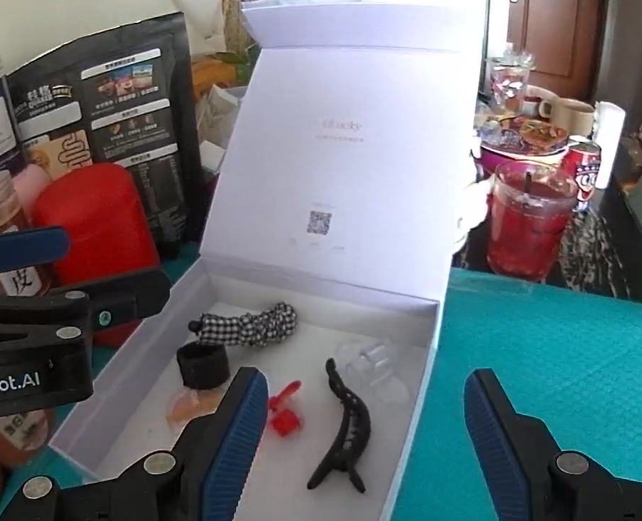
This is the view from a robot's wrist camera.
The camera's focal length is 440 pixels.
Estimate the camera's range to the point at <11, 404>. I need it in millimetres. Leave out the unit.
88

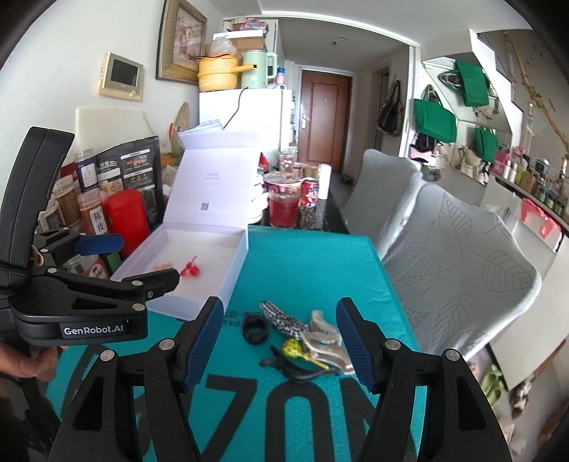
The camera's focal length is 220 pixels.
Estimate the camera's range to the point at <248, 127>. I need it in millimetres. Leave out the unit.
1047

